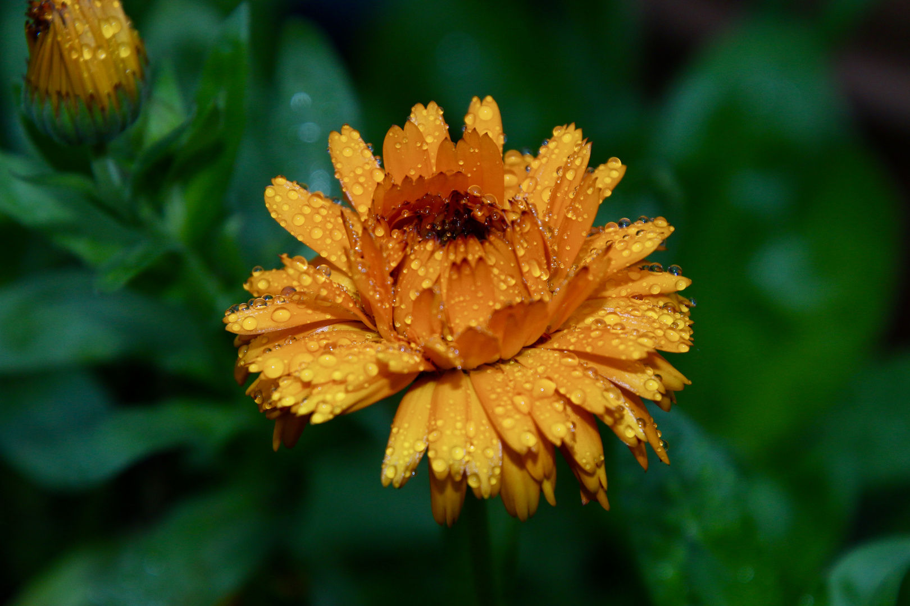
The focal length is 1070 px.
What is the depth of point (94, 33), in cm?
15.8
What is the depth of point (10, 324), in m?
0.202
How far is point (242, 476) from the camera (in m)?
0.223
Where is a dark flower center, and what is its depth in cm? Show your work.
Location: (449, 217)
Opposite edges: (388, 217), (505, 216)
Size in pixels = √((505 - 388)² + (217 - 216)²) = 117 px
Physical size ≈ 1.6 cm
Depth = focal length · physical size / size in pixels = 1070 · 1.6 / 117 = 14.6 cm
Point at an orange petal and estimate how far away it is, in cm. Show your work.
Location: (327, 372)
Opposite edges: (250, 371), (425, 367)
Size in pixels = √((425 - 250)² + (371 - 367)²) = 175 px
Physical size ≈ 2.2 cm
Depth = focal length · physical size / size in pixels = 1070 · 2.2 / 175 = 13.5 cm
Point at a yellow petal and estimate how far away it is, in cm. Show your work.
Location: (481, 449)
Opposite edges: (469, 381), (488, 497)
Size in pixels = √((488 - 469)² + (497 - 381)²) = 118 px
Physical size ≈ 1.4 cm
Depth = focal length · physical size / size in pixels = 1070 · 1.4 / 118 = 12.7 cm
